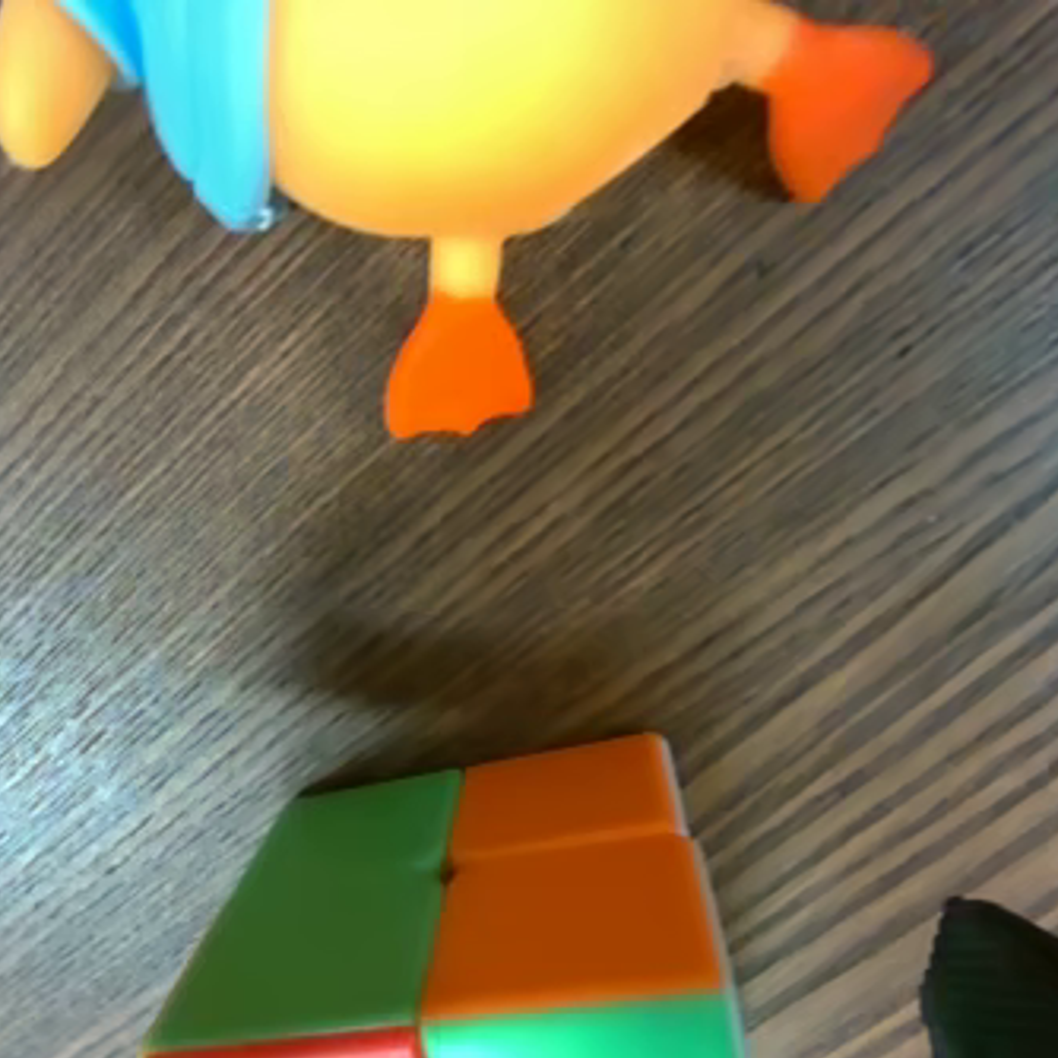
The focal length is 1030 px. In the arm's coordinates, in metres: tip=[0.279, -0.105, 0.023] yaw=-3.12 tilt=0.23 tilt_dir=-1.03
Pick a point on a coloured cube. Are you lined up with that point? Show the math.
Coloured cube: pixel (457, 977)
Where the gripper would land: (429, 943)
Offset right in the image ≈ 0.003 m
Offset up in the image ≈ 0.001 m
Image right, in the arm's axes = (cos(yaw), sin(yaw)) = (cos(-3.12), sin(-3.12)) = (-1.000, -0.022)
Image up, in the arm's axes = (-sin(yaw), cos(yaw)) = (0.022, -1.000)
Move = offset right × image right + offset up × image up = 0.003 × (-1.000, -0.022) + 0.001 × (0.022, -1.000) = (-0.003, -0.001) m
New position = tip + move = (0.279, -0.105) + (-0.003, -0.001) = (0.276, -0.106) m
Distance to move = √((-0.003)² + (-0.001)²) = 0.003 m
Lined up (within 0.02 m)? 0.003 < 0.02, so yes
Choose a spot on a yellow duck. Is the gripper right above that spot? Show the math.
Yellow duck: pixel (435, 115)
Where the gripper would land: (429, 943)
Offset right in the image ≈ 0.001 m
Offset up in the image ≈ 0.071 m
Image right, in the arm's axes = (cos(yaw), sin(yaw)) = (cos(-3.12), sin(-3.12)) = (-1.000, -0.022)
Image up, in the arm's axes = (-sin(yaw), cos(yaw)) = (0.022, -1.000)
Move = offset right × image right + offset up × image up = 0.001 × (-1.000, -0.022) + 0.071 × (0.022, -1.000) = (0.001, -0.071) m
New position = tip + move = (0.279, -0.105) + (0.001, -0.071) = (0.280, -0.176) m
Distance to move = √(0.001² + (-0.071)²) = 0.071 m
Lined up (within 0.02 m)? 0.071 ≥ 0.02, so no
